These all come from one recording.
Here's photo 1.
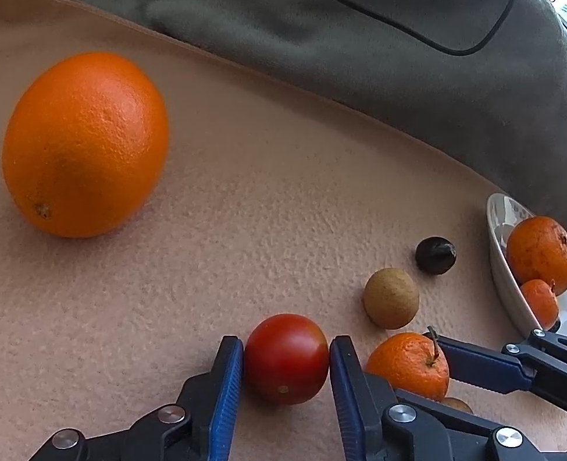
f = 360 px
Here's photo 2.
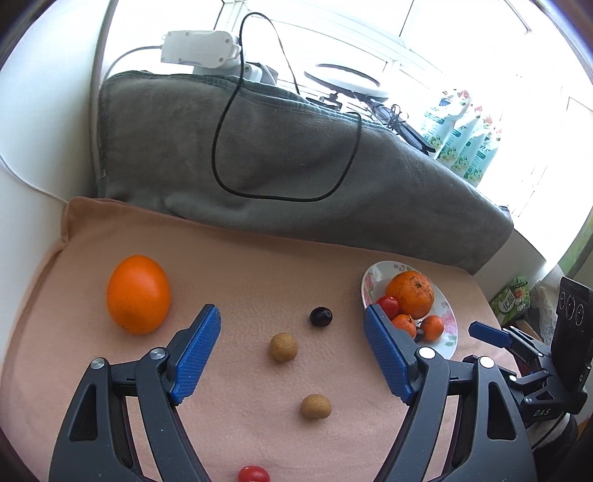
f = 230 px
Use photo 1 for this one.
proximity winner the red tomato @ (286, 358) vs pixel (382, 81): red tomato @ (286, 358)
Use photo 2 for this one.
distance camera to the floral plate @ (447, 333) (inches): 10
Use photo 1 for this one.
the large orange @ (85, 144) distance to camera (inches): 4
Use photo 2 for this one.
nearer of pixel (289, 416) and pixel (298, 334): pixel (289, 416)
